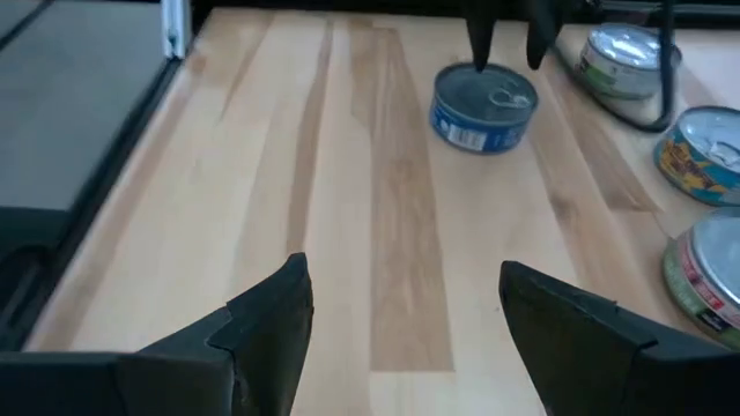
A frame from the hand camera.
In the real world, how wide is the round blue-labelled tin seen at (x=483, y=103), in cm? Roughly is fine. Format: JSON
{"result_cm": 8}
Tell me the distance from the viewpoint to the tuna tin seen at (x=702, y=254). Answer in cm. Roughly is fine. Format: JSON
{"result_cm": 22}
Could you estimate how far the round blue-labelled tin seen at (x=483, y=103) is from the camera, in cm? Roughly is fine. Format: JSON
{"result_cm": 30}
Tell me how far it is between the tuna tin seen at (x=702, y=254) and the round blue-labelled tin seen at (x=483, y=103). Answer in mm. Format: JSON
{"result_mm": 174}
